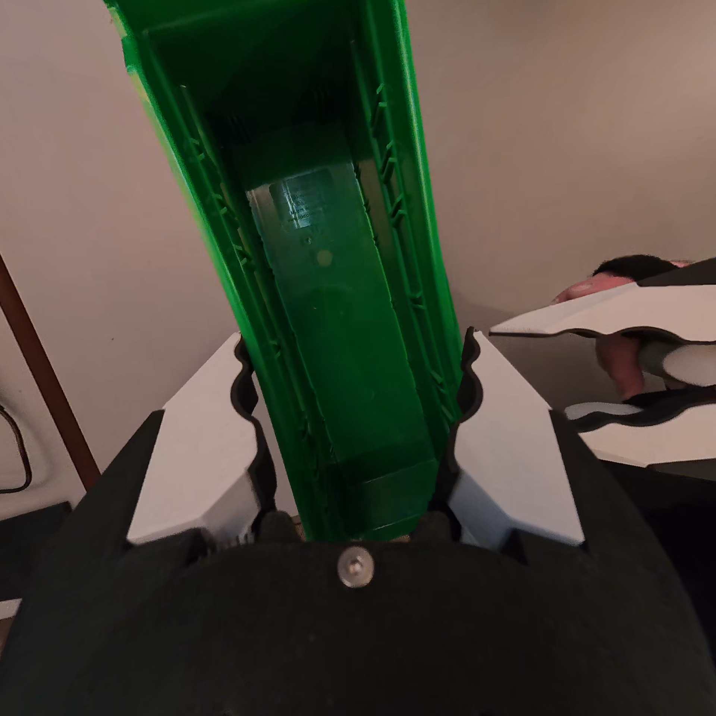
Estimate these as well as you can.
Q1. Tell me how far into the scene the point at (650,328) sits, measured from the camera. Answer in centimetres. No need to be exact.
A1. 14 cm

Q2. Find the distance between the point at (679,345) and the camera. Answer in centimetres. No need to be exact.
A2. 16 cm

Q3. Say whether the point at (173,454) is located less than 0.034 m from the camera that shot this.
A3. no

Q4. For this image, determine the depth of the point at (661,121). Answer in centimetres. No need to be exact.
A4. 31 cm

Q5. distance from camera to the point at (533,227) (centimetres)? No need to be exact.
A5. 31 cm

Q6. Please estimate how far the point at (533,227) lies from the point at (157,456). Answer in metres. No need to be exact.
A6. 0.37 m

